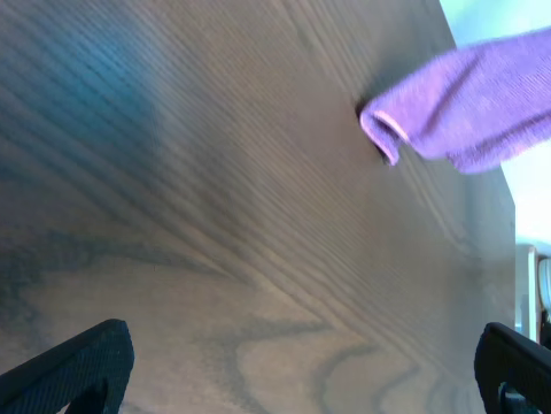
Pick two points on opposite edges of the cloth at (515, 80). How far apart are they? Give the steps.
True size: about 8.6 cm
Opposite edges: (506, 40), (532, 145)
Size in the image = sqrt((532 - 506)^2 + (145 - 40)^2) = 108 px
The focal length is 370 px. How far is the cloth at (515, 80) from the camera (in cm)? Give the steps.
Depth = focal length * true size / size in the image = 370 * 8.6 / 108 = 29.5 cm
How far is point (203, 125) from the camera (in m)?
0.201
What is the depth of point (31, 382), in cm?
6.3
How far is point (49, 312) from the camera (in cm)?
13.9
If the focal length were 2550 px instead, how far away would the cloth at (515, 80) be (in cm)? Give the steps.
Depth = focal length * true size / size in the image = 2550 * 8.6 / 108 = 203.1 cm
